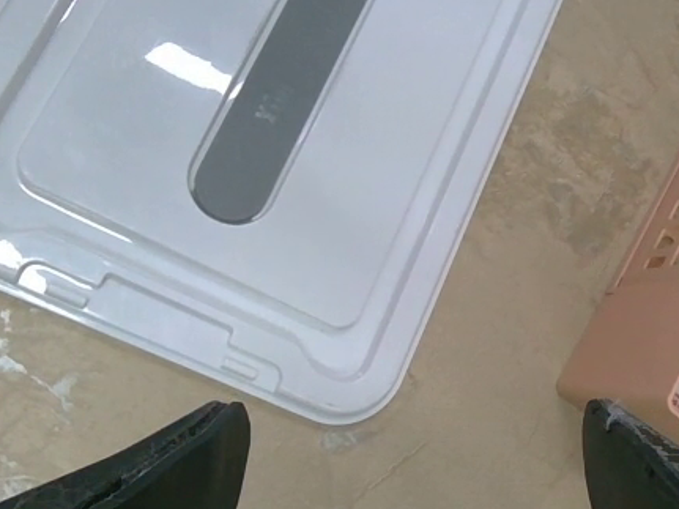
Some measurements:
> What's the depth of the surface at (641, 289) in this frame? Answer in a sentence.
The distance from the camera to the surface at (641, 289) is 33.4 centimetres.
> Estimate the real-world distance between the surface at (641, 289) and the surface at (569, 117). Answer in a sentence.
The segment joining the surface at (641, 289) and the surface at (569, 117) has a length of 10.5 centimetres.
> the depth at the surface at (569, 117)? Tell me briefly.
The depth of the surface at (569, 117) is 37.0 centimetres.
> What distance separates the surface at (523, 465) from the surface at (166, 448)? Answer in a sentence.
The Euclidean distance from the surface at (523, 465) to the surface at (166, 448) measures 26.9 centimetres.
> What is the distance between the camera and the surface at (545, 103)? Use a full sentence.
The distance between the camera and the surface at (545, 103) comes out to 36.7 centimetres.
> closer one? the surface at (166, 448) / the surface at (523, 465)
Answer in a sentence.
Of the surface at (166, 448) and the surface at (523, 465), the shallower in depth is the surface at (166, 448).
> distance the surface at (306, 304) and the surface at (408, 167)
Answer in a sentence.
Measured point to point, the surface at (306, 304) and the surface at (408, 167) are 8.2 centimetres apart.
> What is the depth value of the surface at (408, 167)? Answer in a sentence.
In this image, the depth of the surface at (408, 167) is roughly 32.8 centimetres.
